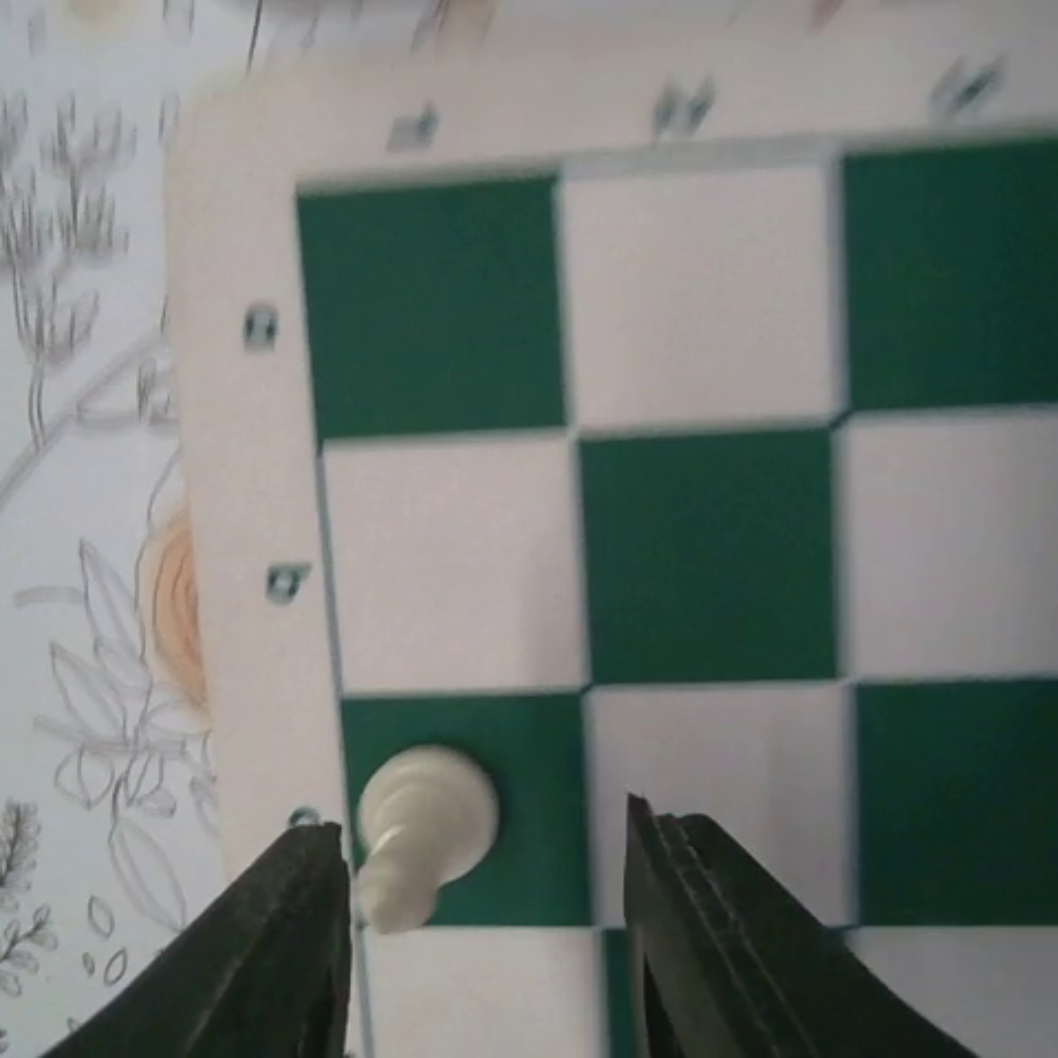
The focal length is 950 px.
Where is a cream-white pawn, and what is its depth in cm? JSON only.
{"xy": [426, 799], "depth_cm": 13.4}
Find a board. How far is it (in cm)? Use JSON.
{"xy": [803, 479], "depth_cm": 13.3}
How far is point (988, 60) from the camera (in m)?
0.12
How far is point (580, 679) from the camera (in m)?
0.14
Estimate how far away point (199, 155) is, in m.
0.14
